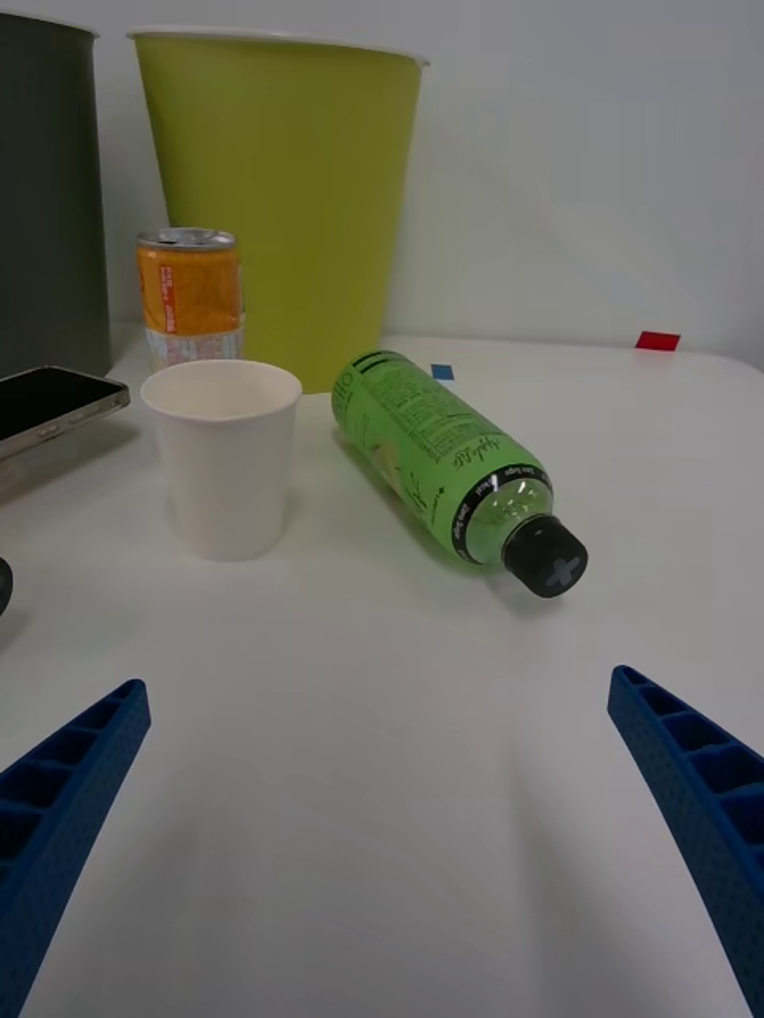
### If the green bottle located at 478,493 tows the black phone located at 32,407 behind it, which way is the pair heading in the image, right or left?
Right

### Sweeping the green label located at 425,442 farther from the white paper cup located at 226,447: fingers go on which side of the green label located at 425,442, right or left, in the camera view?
Left

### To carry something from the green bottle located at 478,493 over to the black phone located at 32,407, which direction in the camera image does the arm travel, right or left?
Left

